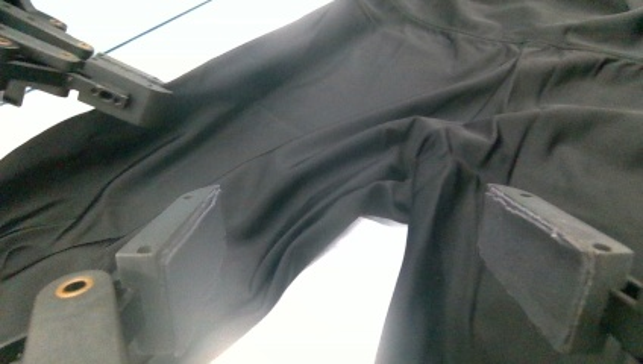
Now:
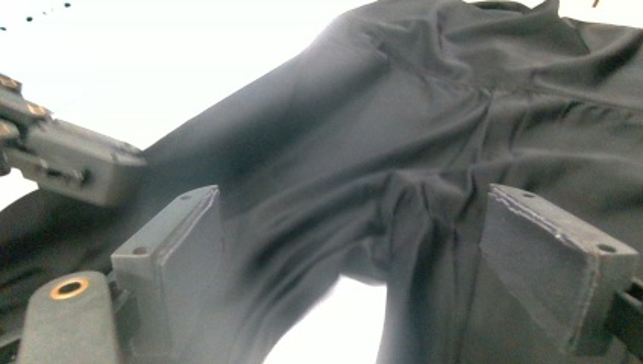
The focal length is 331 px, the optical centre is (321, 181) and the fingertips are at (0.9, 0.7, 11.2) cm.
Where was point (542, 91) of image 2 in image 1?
[574, 48]
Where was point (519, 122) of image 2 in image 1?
[548, 76]
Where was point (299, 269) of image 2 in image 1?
[320, 206]
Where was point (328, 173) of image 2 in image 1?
[348, 121]
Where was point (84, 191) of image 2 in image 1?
[125, 111]
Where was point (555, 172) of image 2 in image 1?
[585, 123]
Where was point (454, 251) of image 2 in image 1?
[476, 194]
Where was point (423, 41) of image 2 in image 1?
[448, 3]
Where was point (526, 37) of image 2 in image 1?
out of view
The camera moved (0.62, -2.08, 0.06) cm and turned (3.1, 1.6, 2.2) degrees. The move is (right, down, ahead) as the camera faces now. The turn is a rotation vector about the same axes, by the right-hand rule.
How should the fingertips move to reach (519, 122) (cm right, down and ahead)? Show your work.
Same point in image 1: (548, 76)
Lens distortion: small
Without the rotation = (548, 76) rotated by (-3.1, -1.6, -2.2) degrees = (528, 89)
Shift in y = 89 - 122 = -33 px
Pixels from centre = 89 - 181 = -92 px
Depth = (focal length * move down - pixels from centre * move ahead) / shift = (331 * (-2.08) - (-92) * 0.06) / (-33) = (-688.48 - (-5.52)) / (-33) = -682.96 / (-33) = 20.7 cm
Right of the camera: about 12.5 cm
Down from the camera: about -3.8 cm
Offset = (right, down, depth) - fingertips = (12.5, -3.8, 20.7) - (0.9, 0.7, 11.2) = (11.6, -4.5, 9.5) cm
Would the fingertips close on that exact spot? no
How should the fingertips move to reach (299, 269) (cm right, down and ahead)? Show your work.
Same point in image 1: (320, 206)
Lens distortion: small
Without the rotation = (320, 206) rotated by (-3.1, -1.6, -2.2) degrees = (312, 224)
Shift in y = 224 - 269 = -45 px
Pixels from centre = 224 - 181 = 43 px
Depth = (focal length * move down - pixels from centre * move ahead) / shift = (331 * (-2.08) - 43 * 0.06) / (-45) = (-688.48 - 2.58) / (-45) = -691.06 / (-45) = 15.4 cm
Right of the camera = (x - centre x) * depth / focal length = (299 - 321) * 15.4 / 331 = -1.0 cm
Down from the camera = (y - centre y) * depth / focal length = (269 - 181) * 15.4 / 331 = 4.1 cm
Offset = (right, down, depth) - fingertips = (-1.0, 4.1, 15.4) - (0.9, 0.7, 11.2) = (-1.9, 3.4, 4.2) cm
Would the fingertips close on that exact spot? no
